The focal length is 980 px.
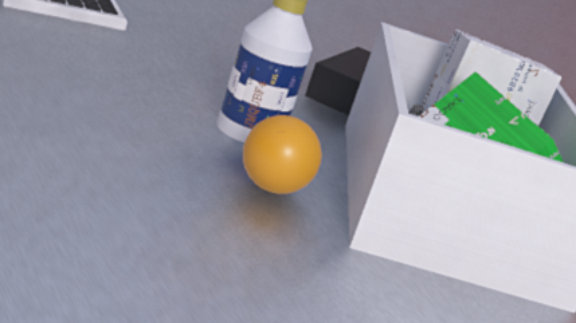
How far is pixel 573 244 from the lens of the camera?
2.574 ft

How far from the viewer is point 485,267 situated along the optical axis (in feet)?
2.610

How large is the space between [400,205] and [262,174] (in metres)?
0.120

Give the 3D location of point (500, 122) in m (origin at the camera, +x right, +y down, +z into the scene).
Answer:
(0.189, -0.035, 0.866)

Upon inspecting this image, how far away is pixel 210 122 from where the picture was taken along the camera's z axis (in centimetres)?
95.6

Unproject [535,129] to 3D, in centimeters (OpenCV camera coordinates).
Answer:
(21.5, -2.8, 84.3)

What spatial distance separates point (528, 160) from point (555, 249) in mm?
84

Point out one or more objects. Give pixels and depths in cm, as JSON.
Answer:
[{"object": "bottle", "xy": [267, 67], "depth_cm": 90.8}, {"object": "ball", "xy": [282, 154], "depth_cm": 80.9}]

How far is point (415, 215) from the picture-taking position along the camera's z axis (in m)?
0.781

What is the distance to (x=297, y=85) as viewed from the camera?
93.0 centimetres

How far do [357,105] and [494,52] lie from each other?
0.507ft

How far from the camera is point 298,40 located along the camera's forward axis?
910 mm

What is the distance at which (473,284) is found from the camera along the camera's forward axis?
31.46 inches

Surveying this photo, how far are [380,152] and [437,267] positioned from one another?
0.350ft

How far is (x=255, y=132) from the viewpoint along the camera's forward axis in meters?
0.826
